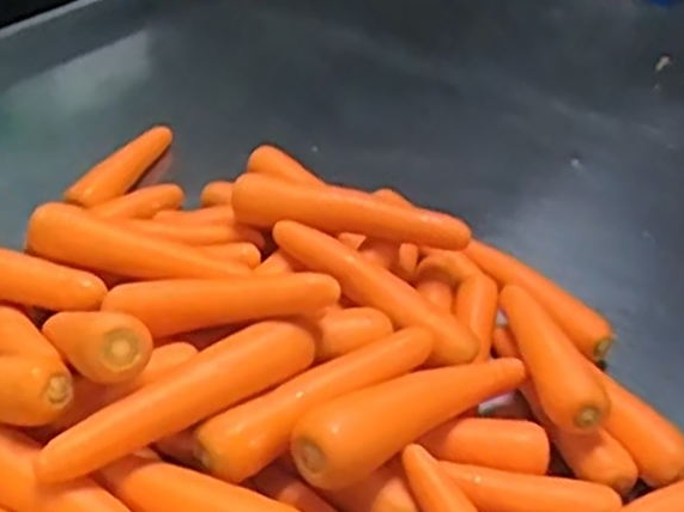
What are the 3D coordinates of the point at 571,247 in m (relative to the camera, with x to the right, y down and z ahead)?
(0.265, -0.010, 1.028)

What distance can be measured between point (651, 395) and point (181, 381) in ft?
1.57

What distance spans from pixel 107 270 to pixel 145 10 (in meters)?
0.97

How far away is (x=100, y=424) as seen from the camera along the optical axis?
0.57 m

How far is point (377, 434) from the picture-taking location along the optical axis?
0.62m

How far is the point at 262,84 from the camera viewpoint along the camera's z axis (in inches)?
63.73

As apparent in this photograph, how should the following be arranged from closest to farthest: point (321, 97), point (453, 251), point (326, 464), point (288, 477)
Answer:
1. point (326, 464)
2. point (288, 477)
3. point (453, 251)
4. point (321, 97)

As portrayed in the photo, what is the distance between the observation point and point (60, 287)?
2.408 feet

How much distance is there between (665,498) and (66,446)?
0.41 meters

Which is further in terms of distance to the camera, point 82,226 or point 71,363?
point 82,226

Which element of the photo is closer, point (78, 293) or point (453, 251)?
point (78, 293)

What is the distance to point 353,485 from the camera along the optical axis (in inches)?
24.65

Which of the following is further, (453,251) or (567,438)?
(453,251)

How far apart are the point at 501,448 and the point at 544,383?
6.4cm

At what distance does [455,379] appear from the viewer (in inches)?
27.85

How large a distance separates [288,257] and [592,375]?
29.0cm

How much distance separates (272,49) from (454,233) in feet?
2.91

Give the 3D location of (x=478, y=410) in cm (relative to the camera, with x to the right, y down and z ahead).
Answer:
(11.6, 13.1, 75.7)

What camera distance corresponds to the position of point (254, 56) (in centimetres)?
165.2

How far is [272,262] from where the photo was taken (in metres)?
0.81

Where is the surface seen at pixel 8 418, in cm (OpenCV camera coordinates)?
(-22.4, 10.9, 60.9)

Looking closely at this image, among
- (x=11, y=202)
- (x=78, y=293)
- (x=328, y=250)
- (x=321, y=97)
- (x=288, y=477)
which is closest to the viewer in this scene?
(x=288, y=477)

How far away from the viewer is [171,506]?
56.8 cm
